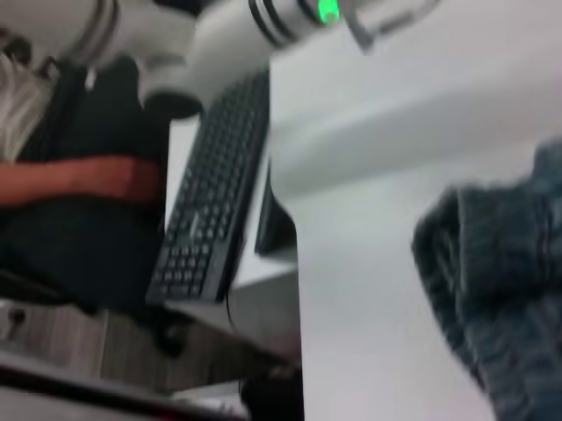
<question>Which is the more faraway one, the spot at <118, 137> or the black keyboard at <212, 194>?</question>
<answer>The spot at <118, 137></answer>
